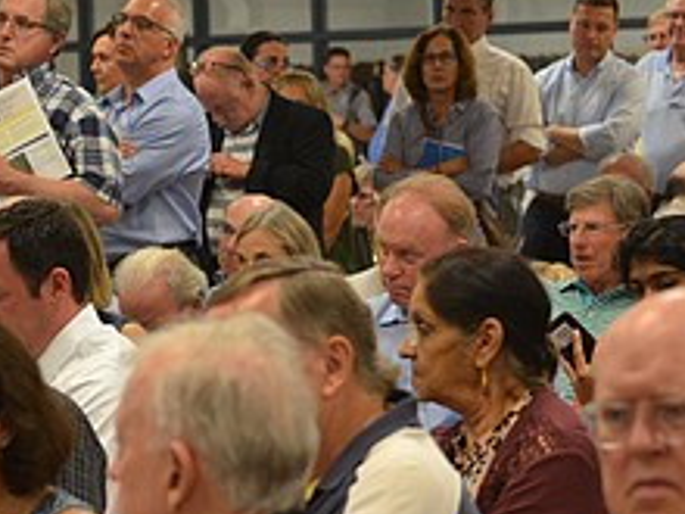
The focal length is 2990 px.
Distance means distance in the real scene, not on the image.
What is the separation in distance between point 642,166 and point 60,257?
641 cm

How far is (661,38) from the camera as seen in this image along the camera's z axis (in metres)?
13.4

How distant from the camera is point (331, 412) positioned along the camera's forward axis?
4251 millimetres

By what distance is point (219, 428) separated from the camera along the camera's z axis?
3248mm

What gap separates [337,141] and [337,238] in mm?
401

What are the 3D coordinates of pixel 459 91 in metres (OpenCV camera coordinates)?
(0.46, -0.66, 12.04)

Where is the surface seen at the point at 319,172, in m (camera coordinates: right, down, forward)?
(-0.08, -0.30, 10.74)

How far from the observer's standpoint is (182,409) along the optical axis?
128 inches

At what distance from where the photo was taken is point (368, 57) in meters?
26.5

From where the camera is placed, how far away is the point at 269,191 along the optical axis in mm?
10741

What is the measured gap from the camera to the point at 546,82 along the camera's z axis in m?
13.9

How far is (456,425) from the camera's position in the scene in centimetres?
542

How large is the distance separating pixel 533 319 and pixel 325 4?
71.8 feet

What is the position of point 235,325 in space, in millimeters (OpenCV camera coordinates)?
(-120, 77, 3350)

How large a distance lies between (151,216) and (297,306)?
513 centimetres

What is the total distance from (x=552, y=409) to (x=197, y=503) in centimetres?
162

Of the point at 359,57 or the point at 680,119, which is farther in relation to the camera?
the point at 359,57

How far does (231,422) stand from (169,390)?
0.08 metres

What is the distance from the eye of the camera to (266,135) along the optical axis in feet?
35.5
